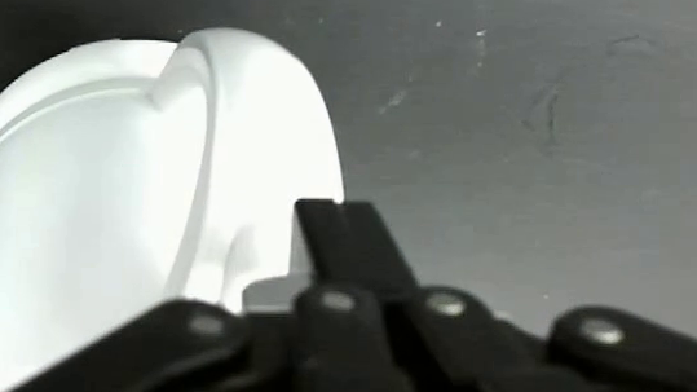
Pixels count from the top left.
Range to point (648, 223) (mm)? Use a full sentence.

Measured from the camera, point (648, 223) is 434 mm away.

More than 90 mm between the camera and point (61, 337)?

yes

delta depth point (581, 18) vs point (568, 377) (mm)? Use a full sentence.

The depth of point (581, 18) minus the depth of point (568, 377) comes out to 257 mm.

How far is point (467, 170) from where the picture was taken (mm)? Use a full sentence.

Seen from the camera, point (467, 170) lies at a depth of 399 mm.

Let me know the depth of point (285, 254). Give it in mm. Use a full sentence.

The depth of point (285, 254) is 194 mm.

How far away does point (451, 305) sit from the point where this was shot (mm)? Use a full sentence.

Relative to the camera, point (451, 305) sits at a depth of 134 mm.

Calculate the distance from point (581, 18) to point (467, 170). Give it in mm. Use a full sentence.

The distance of point (581, 18) from point (467, 170) is about 73 mm.

